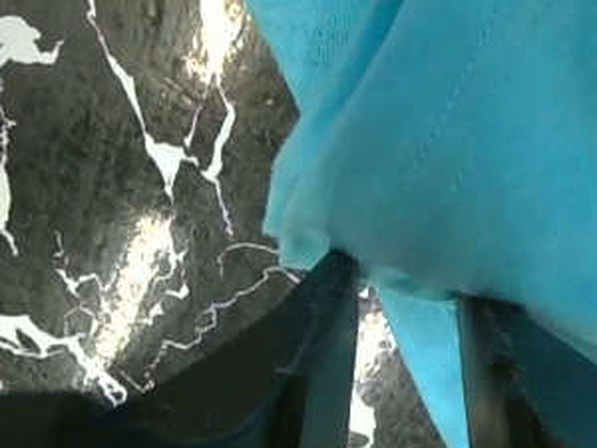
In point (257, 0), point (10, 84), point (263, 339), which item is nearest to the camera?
point (263, 339)

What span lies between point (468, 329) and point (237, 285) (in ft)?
0.19

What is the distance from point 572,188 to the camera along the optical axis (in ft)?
0.42

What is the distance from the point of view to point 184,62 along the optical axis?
14.3 cm

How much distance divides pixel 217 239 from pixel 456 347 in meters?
0.05

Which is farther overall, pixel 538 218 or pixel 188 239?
pixel 188 239

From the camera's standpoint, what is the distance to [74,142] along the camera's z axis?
0.16 metres

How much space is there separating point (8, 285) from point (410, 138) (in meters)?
0.11

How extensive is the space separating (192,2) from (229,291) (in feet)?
0.21

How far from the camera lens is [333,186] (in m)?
0.13

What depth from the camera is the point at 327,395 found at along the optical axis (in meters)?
0.10

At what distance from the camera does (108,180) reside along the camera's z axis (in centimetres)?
16.3

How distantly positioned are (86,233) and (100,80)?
38mm

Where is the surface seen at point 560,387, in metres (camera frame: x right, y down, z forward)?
(0.029, 0.018, 0.084)

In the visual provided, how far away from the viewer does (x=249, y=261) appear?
0.17 metres

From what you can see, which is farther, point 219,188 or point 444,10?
point 219,188

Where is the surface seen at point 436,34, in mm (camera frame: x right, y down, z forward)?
(21, -29, 116)

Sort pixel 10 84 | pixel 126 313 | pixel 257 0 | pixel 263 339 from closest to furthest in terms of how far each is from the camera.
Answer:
pixel 263 339, pixel 257 0, pixel 10 84, pixel 126 313

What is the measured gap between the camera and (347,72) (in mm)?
126

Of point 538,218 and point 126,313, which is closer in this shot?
point 538,218

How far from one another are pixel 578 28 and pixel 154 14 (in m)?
0.07

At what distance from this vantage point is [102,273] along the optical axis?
0.18m

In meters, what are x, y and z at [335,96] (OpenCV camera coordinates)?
(0.006, -0.021, 0.128)
